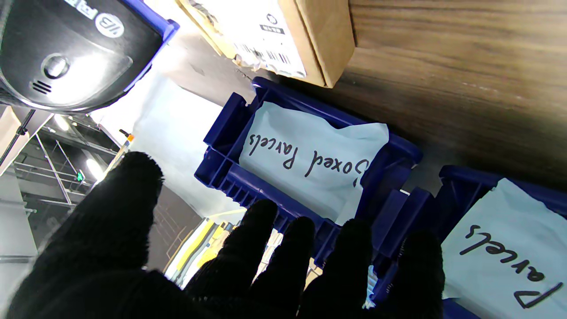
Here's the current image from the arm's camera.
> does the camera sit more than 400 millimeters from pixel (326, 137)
nope
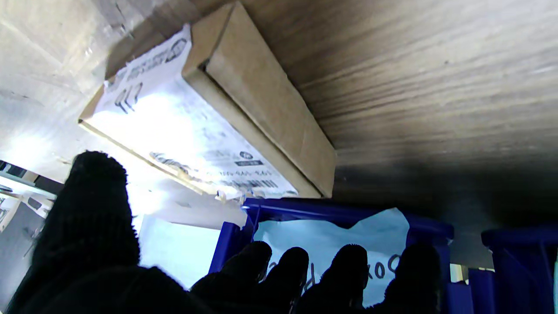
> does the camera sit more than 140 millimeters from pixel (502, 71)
nope
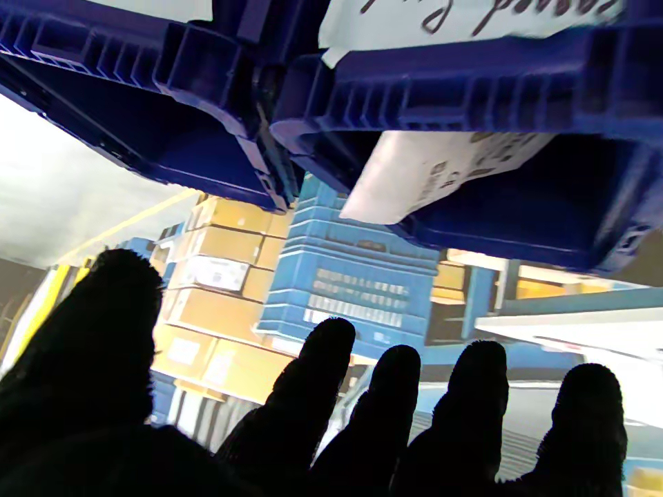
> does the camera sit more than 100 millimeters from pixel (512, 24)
yep
